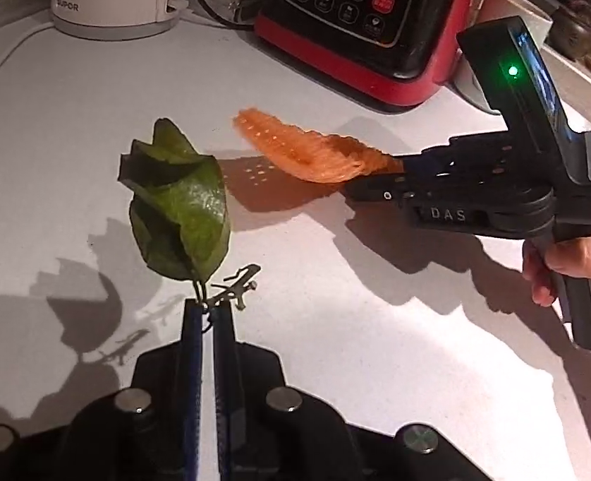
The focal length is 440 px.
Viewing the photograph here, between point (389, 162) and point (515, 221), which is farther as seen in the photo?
point (389, 162)

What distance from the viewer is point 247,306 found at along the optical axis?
0.229 m

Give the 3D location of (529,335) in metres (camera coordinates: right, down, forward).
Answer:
(0.171, 0.068, 0.275)

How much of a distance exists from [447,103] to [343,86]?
0.436 ft

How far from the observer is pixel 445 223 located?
0.222 m

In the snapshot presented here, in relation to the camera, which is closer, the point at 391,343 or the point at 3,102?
the point at 391,343

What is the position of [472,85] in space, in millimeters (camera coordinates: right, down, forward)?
(215, -173, 459)

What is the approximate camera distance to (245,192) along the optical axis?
0.283 metres

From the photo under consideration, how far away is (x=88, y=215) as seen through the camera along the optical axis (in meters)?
0.236

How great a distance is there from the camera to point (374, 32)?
13.81 inches

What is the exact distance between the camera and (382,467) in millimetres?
74

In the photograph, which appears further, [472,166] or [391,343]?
[472,166]

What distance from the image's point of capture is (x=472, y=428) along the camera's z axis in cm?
21.9

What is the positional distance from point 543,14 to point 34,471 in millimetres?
573

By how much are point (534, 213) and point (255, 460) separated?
178 mm

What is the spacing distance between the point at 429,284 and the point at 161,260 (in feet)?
0.645

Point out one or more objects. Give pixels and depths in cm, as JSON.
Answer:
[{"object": "leaf", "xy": [181, 213], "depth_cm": 12.6}]

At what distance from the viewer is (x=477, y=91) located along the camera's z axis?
1.507 feet
